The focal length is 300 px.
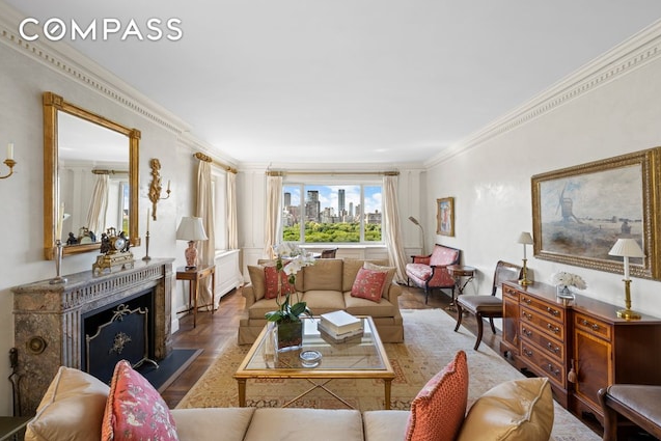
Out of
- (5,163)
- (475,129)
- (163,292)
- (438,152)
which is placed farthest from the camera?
(438,152)

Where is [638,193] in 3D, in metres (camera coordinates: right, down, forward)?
(2.26, -0.20, 2.17)

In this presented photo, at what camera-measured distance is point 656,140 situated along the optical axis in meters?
2.07

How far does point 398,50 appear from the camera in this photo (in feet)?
7.31

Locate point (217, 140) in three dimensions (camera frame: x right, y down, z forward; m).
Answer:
(-1.81, -1.28, 4.74)

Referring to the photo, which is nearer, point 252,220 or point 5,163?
point 5,163

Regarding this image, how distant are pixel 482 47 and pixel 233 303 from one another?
485cm

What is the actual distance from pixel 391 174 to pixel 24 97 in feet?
18.8

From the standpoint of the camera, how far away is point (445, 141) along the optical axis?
16.0ft

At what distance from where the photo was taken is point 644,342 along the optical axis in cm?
192

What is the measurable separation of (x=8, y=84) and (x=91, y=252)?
4.35ft

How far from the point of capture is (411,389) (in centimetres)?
253

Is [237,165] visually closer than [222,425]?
No

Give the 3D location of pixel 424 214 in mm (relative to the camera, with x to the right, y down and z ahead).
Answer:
(2158, -143, 6786)

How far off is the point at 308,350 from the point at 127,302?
5.99 feet

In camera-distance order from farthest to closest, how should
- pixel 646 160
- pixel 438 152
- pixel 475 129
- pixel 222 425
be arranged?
pixel 438 152 → pixel 475 129 → pixel 646 160 → pixel 222 425

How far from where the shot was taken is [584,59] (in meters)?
2.38

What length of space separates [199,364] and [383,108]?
3373 mm

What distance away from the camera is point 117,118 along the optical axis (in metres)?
2.83

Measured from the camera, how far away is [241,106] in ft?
10.9

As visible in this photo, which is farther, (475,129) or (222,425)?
(475,129)

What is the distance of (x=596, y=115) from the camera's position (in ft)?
8.32

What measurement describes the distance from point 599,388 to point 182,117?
471 cm
